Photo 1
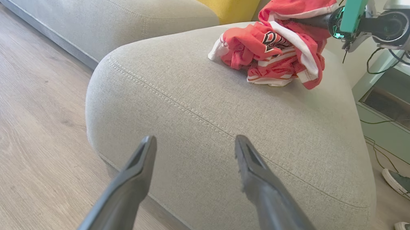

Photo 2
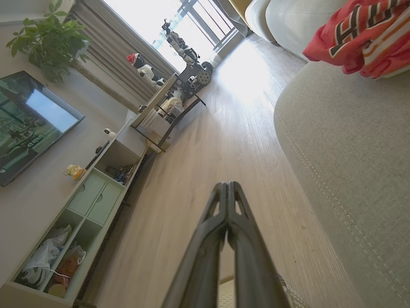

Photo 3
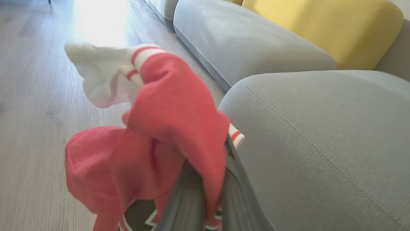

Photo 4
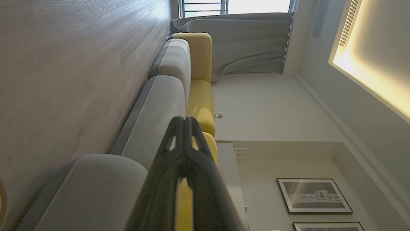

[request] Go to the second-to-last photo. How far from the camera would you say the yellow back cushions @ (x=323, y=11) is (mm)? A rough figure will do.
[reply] approx. 1060 millimeters
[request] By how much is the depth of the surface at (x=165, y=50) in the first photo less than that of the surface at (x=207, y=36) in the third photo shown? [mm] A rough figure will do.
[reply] 735 millimeters
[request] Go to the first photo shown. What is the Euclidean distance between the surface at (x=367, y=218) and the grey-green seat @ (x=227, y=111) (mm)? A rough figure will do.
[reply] approx. 242 millimeters
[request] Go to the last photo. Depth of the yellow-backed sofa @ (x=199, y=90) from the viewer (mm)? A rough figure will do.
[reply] approx. 2863 millimeters
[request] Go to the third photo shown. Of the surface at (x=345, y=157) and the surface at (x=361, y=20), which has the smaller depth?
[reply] the surface at (x=345, y=157)
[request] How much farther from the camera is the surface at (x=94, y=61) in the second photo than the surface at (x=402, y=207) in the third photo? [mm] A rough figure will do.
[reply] 3313 millimeters
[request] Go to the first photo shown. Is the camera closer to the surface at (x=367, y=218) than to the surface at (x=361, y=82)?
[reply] yes
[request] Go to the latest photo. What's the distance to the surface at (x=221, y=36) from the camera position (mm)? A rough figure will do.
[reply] approx. 3708 millimeters
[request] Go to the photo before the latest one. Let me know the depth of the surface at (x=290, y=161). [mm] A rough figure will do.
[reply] approx. 408 millimeters
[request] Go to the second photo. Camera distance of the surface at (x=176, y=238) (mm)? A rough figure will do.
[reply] approx. 1101 millimeters
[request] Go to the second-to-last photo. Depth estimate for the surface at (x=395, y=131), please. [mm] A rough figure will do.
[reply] approx. 427 millimeters
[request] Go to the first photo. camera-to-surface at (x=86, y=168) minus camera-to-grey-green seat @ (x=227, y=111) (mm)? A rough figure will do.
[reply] approx. 212 millimeters
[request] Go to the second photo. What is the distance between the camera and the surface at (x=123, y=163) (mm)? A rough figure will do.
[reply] approx. 2460 millimeters
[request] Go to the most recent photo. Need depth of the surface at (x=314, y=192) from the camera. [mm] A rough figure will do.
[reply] approx. 2570 millimeters
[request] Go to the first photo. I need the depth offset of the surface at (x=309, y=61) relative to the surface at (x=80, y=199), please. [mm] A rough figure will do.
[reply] approx. -139 millimeters
